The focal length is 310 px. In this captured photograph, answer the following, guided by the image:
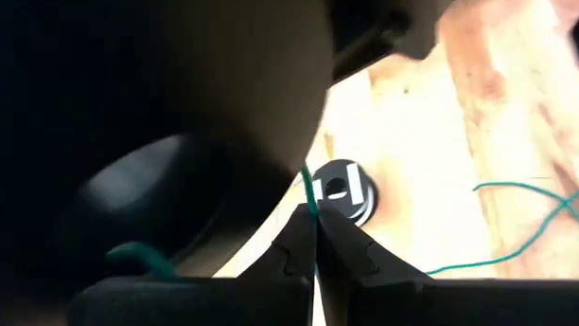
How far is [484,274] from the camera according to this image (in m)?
0.247

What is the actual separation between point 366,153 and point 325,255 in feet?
0.937

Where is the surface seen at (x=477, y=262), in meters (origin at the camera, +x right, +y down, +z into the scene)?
(0.157, 0.083, 0.254)

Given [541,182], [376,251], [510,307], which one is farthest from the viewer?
[541,182]

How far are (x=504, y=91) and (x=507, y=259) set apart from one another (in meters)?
0.161

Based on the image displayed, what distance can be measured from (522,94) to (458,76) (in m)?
0.064

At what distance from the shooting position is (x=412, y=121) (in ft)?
1.111

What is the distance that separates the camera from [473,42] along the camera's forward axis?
33.8cm

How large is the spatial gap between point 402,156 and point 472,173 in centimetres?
6.8

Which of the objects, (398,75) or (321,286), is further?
(398,75)

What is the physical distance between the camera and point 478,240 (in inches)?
10.23

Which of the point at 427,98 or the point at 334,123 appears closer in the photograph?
the point at 427,98

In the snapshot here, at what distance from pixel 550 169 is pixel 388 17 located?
26.9cm

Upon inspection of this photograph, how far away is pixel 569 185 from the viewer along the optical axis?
24.2 centimetres

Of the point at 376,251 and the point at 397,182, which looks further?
the point at 397,182

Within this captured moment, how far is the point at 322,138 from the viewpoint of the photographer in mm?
398

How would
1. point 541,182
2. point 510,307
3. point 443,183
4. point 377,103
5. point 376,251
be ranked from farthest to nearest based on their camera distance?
point 377,103 → point 443,183 → point 541,182 → point 376,251 → point 510,307

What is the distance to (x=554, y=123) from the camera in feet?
0.868

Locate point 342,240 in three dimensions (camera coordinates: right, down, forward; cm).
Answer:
(1.3, 1.9, 7.5)

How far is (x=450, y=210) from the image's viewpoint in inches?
11.06

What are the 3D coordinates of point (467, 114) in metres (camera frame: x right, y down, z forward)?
(0.180, -0.049, 0.309)

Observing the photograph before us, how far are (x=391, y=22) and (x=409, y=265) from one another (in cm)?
5.5

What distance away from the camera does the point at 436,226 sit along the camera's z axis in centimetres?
28.2
